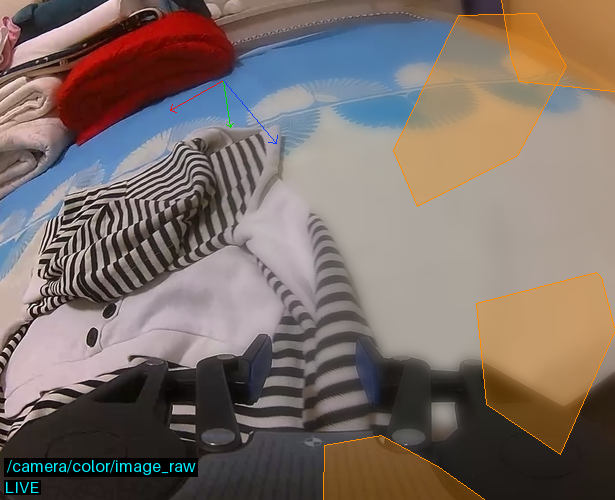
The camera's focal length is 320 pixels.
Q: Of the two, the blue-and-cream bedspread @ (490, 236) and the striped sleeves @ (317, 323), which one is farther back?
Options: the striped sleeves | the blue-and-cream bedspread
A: the blue-and-cream bedspread
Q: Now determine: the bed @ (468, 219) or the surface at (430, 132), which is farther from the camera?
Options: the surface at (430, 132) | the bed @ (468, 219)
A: the surface at (430, 132)
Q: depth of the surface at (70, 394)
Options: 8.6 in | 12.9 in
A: 8.6 in
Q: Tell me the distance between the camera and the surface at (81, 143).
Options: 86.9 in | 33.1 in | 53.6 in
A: 33.1 in
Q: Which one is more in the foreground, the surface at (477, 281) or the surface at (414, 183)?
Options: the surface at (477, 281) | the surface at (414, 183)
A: the surface at (477, 281)
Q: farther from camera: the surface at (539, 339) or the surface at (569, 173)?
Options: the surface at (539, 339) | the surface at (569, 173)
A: the surface at (569, 173)
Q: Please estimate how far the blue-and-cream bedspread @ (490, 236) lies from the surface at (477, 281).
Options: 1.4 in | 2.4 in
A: 2.4 in
